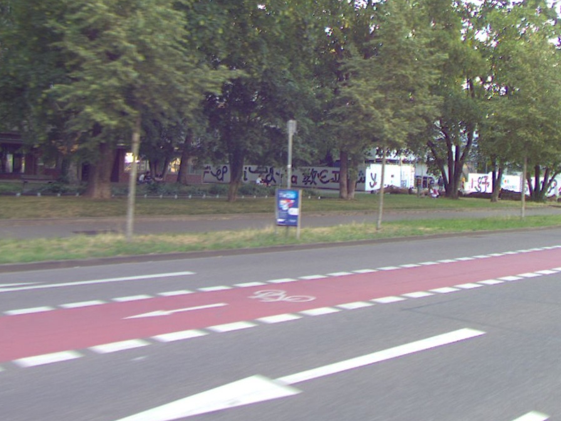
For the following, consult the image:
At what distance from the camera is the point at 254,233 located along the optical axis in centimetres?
1619

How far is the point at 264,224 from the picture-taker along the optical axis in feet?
62.4

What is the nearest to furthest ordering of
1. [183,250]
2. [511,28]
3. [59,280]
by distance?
[59,280], [183,250], [511,28]

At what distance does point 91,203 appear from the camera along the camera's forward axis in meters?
18.7

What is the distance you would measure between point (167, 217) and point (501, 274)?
10645 millimetres

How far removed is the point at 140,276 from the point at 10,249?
3.63m

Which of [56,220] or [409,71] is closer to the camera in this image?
[56,220]

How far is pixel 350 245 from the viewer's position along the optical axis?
614 inches

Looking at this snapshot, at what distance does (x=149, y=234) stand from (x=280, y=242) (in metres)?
3.21

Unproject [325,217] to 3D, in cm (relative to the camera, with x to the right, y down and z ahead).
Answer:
(153, 23, 2228)

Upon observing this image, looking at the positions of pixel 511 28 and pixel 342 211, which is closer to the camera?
pixel 342 211

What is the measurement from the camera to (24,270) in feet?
32.4

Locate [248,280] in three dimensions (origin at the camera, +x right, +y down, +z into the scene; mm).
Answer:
(-508, 1025, 9564)

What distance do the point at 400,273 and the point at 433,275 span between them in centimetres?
52

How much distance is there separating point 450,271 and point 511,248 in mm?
5018

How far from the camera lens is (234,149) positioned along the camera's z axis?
951 inches

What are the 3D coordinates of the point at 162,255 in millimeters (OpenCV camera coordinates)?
(-2314, 853, 12037)

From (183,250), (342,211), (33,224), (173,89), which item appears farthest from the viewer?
(342,211)

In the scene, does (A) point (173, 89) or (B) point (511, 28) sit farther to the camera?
(B) point (511, 28)

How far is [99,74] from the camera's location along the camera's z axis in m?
12.7

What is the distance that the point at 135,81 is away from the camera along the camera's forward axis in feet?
40.9

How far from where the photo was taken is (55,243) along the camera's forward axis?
41.7 feet

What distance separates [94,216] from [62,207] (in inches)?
47.6
